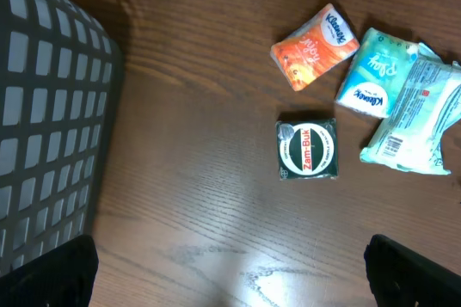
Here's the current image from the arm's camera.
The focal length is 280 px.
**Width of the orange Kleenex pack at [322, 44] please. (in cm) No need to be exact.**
5cm

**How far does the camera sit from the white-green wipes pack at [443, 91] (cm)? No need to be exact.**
25cm

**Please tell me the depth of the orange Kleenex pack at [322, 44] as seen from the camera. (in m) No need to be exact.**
0.27m

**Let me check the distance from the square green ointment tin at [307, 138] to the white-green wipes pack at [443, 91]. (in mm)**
128mm

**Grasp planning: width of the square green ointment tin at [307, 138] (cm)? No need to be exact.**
6cm

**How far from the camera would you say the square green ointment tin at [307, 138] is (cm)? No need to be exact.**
29cm

